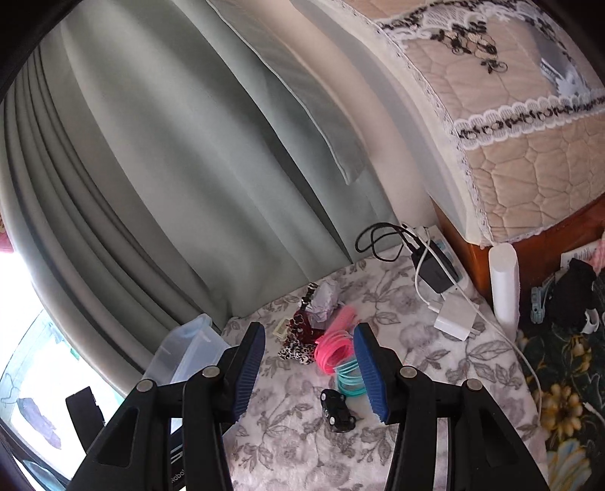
depth of the spot at pixel (181, 226)
In centimeters, please.

47.8 centimetres

How far from the camera would you say the spot at pixel (433, 145) is? In centimeters, please.

20.7 centimetres

Do you have the white cylinder in sight?

yes

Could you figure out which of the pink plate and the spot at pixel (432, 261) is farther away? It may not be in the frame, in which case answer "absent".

absent

